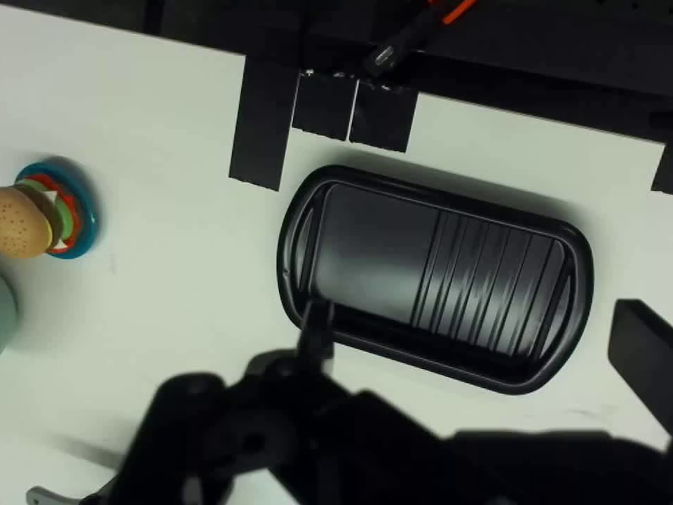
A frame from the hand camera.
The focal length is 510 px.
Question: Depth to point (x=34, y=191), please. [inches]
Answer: ~19.4 in

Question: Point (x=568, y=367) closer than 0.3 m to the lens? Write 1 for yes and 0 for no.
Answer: 0

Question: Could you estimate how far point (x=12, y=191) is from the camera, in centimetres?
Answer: ~48.3 cm

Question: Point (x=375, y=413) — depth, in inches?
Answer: ~3.7 in

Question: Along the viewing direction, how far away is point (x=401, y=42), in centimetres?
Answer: ~39.9 cm

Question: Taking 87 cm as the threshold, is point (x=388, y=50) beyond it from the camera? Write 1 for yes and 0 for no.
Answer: 0

